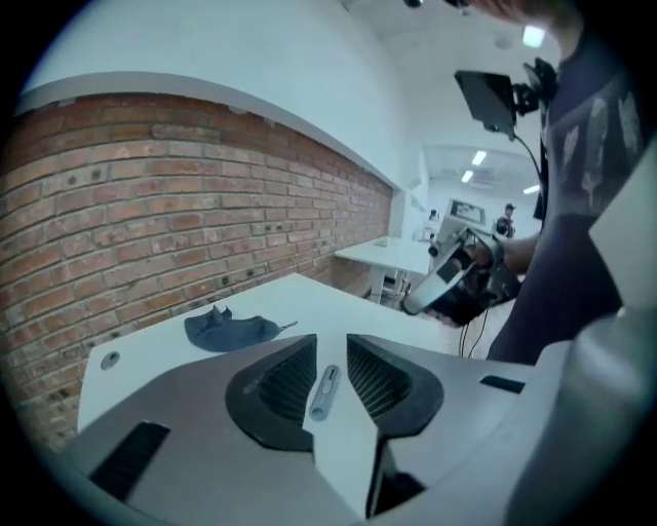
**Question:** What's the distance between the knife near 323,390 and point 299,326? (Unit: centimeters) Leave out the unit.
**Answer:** 18.1

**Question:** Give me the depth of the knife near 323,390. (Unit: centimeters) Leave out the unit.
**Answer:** 19.6

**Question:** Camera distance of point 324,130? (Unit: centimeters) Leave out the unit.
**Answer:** 57.0

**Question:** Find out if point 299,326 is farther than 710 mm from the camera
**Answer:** No.

